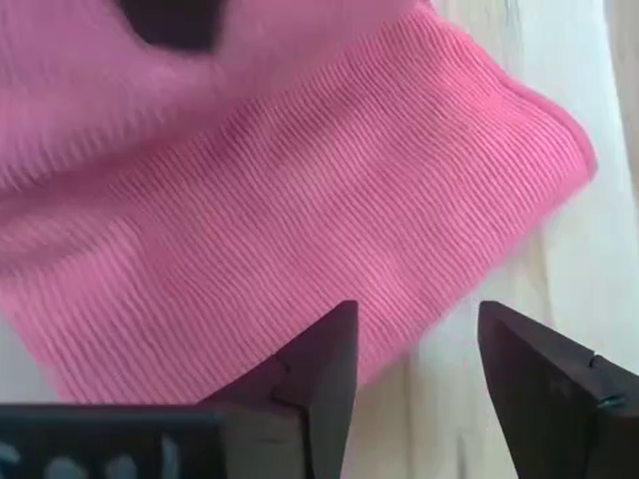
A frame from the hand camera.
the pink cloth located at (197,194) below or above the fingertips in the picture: Above.
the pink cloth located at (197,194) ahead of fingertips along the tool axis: 2.7 cm.
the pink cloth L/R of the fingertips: Left.
